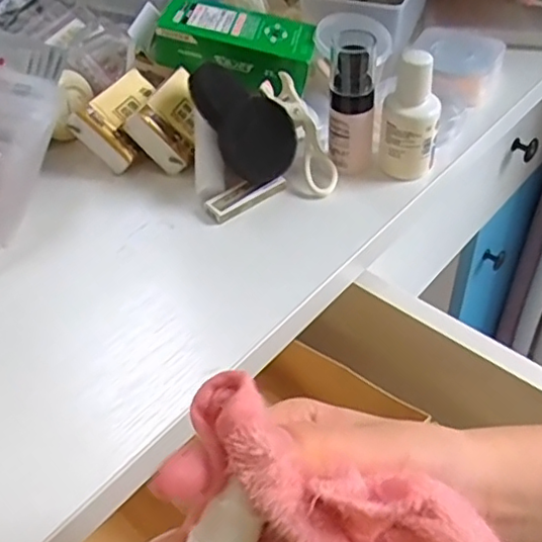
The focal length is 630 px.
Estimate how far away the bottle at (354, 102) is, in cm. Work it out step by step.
Endpoints: (353, 30), (349, 175)
Physical span ≈ 10.6 cm
Span in pixels = √((353 − 349)² + (175 − 30)²) = 145 px
Distance = focal length × physical span ÷ span in pixels = 630 × 10.6 ÷ 145 = 46.1 cm
